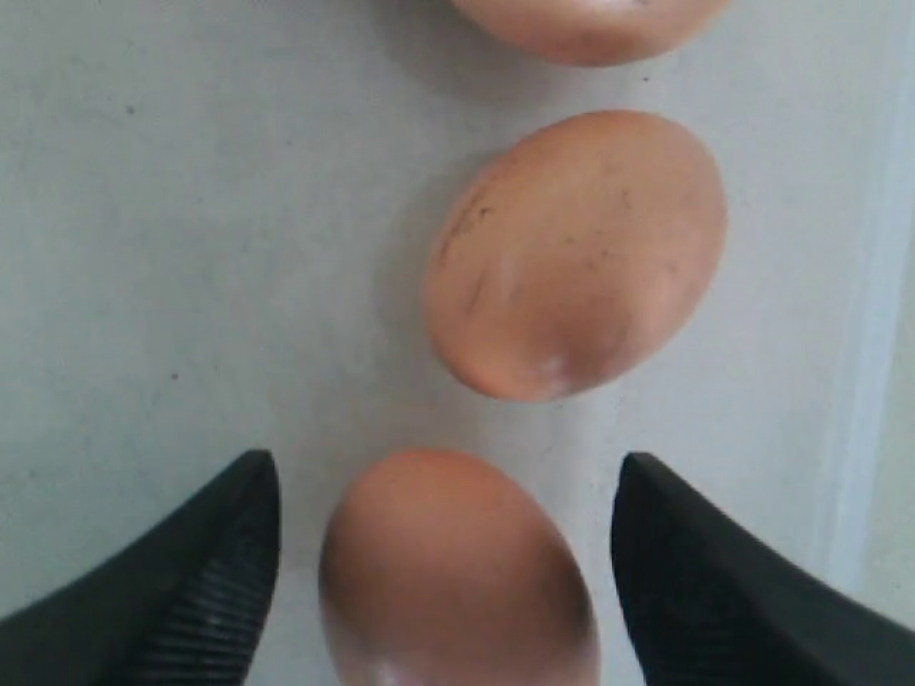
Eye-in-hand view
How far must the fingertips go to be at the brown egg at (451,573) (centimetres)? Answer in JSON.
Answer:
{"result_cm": 2.0}
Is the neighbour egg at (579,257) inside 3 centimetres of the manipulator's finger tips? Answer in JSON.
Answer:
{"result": false}
